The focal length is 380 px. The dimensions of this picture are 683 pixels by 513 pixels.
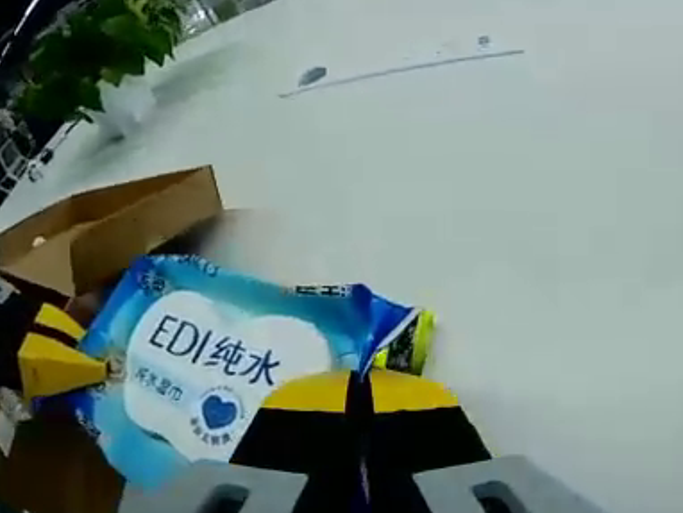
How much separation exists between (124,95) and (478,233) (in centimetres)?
69.7

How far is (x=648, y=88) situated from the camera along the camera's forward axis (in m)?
0.208

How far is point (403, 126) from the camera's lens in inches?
11.74

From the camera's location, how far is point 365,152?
0.298 meters

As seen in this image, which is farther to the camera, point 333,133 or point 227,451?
point 333,133

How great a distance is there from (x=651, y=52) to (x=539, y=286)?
279mm

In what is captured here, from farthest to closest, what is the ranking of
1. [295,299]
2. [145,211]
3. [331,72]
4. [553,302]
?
[331,72], [145,211], [553,302], [295,299]

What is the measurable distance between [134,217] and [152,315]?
0.282 ft

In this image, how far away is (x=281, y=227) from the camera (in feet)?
0.933

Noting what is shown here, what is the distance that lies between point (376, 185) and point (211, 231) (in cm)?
15.2

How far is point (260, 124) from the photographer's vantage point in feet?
1.324

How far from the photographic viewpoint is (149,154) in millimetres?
508

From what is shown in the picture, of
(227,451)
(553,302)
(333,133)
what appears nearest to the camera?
(227,451)

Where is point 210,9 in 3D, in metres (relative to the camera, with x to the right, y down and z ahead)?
(-1.993, -3.513, 4.394)

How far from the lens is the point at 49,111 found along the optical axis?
0.518 m

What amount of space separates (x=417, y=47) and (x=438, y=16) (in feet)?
0.287

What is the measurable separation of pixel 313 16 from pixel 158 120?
1.144ft

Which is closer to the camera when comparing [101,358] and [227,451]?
[227,451]

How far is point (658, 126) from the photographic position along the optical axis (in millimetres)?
188

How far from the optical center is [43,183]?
2.725 feet

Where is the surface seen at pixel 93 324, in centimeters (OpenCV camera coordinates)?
(-13.4, 4.1, 17.1)

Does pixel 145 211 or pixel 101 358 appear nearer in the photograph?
pixel 101 358

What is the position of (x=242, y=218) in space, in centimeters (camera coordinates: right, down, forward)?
(-8.4, -3.1, 31.2)
